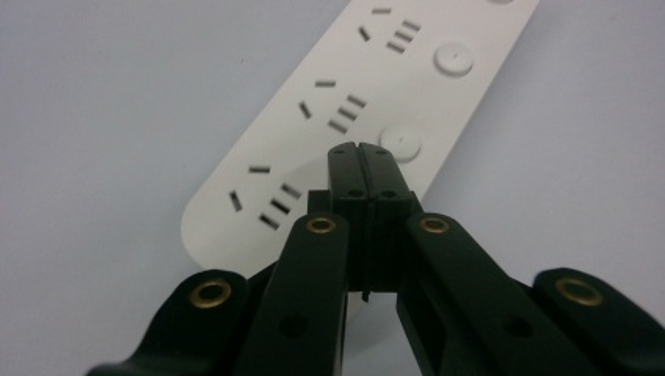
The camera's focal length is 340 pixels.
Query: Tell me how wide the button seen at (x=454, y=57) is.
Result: 14 millimetres
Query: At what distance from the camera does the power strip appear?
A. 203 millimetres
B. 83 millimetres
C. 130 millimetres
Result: C
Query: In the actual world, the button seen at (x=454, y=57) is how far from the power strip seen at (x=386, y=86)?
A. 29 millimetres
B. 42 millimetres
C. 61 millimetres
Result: A
